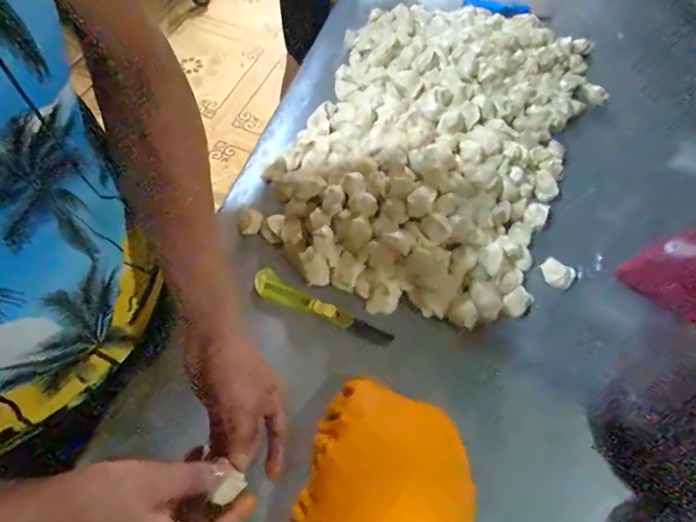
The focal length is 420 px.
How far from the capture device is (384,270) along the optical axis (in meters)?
0.521

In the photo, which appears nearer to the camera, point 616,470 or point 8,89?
point 8,89

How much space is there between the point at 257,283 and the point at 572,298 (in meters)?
0.407

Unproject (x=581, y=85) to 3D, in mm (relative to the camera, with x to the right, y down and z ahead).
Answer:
(407, -306, 730)

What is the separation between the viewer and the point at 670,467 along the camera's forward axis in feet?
1.445

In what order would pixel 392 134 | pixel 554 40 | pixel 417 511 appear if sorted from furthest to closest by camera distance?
pixel 554 40 > pixel 392 134 > pixel 417 511

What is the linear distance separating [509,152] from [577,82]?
27.1 cm

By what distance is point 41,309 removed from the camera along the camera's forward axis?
1.033 feet

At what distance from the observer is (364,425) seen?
454 millimetres

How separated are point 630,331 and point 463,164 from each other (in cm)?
28.7

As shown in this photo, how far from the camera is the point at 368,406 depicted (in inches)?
18.23

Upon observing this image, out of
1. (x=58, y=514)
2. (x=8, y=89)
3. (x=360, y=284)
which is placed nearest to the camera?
(x=8, y=89)

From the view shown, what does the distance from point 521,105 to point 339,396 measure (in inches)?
20.60

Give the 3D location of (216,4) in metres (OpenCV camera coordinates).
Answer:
(-0.691, -1.349, 2.199)

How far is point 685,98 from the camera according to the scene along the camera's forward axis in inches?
42.22

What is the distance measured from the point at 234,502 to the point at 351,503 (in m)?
0.127

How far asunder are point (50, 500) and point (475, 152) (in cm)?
58.3

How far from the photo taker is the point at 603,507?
44.2 centimetres

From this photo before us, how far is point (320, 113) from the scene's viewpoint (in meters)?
0.660

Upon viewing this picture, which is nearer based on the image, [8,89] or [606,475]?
[8,89]

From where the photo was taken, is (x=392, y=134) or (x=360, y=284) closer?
(x=360, y=284)

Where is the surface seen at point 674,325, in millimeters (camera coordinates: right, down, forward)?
(378, 74, 484)

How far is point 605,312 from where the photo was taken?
52.0 centimetres
